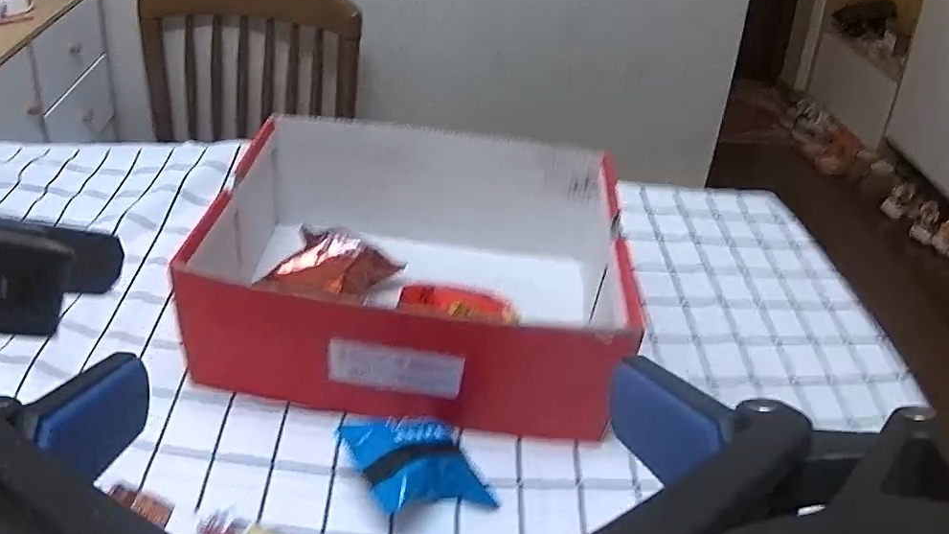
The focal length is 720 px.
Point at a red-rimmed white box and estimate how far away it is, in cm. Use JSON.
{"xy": [522, 221], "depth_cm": 57.3}
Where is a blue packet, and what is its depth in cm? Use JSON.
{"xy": [410, 460], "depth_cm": 35.8}
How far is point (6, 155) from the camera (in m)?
0.699
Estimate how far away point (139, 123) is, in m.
1.387
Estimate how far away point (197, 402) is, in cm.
44.3
